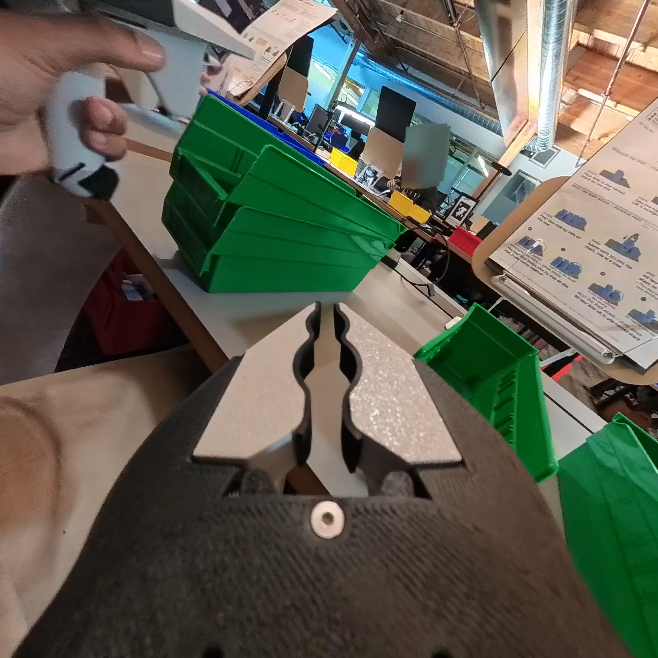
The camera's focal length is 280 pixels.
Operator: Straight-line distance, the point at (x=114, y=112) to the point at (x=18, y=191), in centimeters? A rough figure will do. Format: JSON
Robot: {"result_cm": 42}
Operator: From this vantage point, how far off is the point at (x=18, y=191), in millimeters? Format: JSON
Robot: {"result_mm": 422}
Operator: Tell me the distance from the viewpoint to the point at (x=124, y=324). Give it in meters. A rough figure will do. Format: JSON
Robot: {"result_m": 0.81}
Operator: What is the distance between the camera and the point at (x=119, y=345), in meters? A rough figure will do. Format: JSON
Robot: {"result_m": 0.86}
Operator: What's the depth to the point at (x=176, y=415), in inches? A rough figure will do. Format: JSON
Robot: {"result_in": 3}
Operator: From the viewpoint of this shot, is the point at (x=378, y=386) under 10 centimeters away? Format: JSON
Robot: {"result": true}
